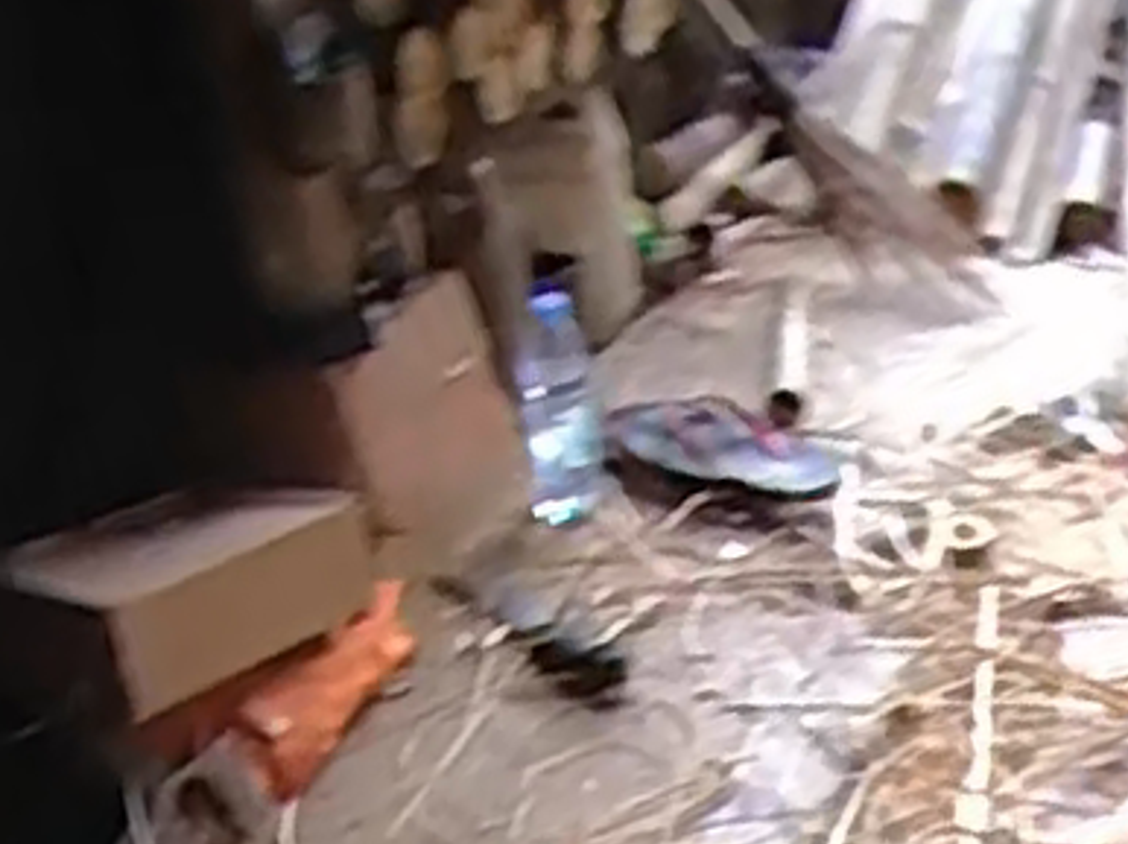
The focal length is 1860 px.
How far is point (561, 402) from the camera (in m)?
1.883
